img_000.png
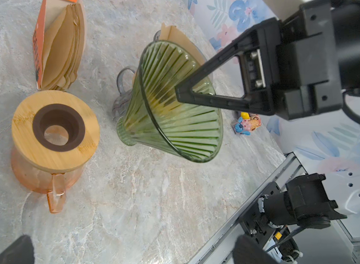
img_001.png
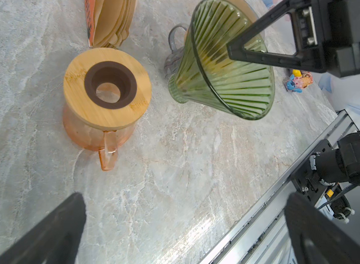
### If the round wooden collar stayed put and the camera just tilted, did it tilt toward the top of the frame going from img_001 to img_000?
yes

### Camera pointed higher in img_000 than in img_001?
yes

